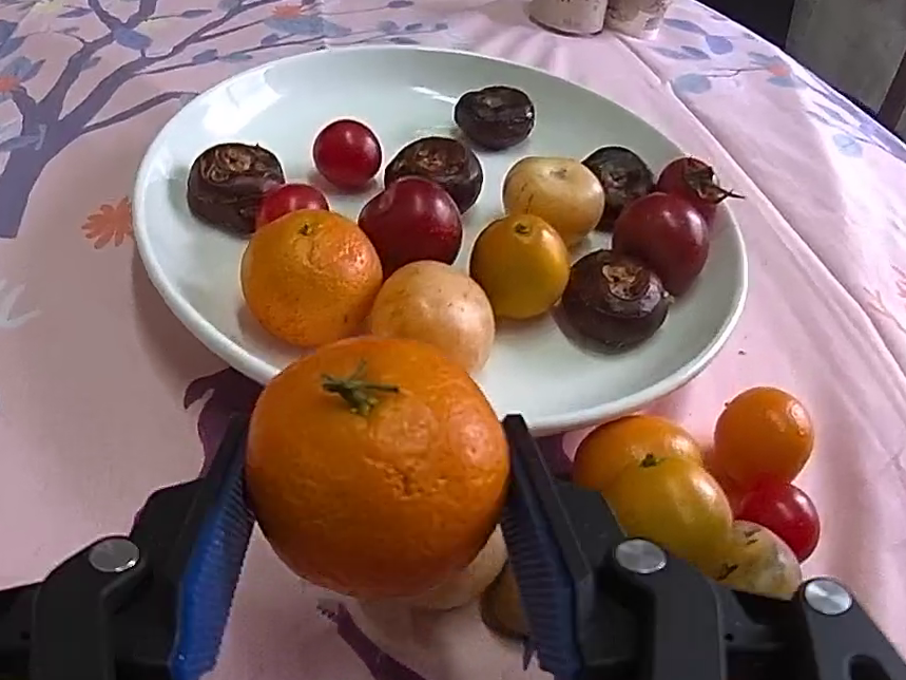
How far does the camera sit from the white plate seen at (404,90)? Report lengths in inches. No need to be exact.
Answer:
The camera is 14 in from the white plate seen at (404,90).
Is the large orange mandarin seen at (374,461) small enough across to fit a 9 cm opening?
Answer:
yes
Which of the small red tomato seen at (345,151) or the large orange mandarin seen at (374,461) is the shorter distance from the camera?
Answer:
The large orange mandarin sits closer.
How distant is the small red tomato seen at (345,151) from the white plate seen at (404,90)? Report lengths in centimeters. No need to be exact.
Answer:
About 9 cm.
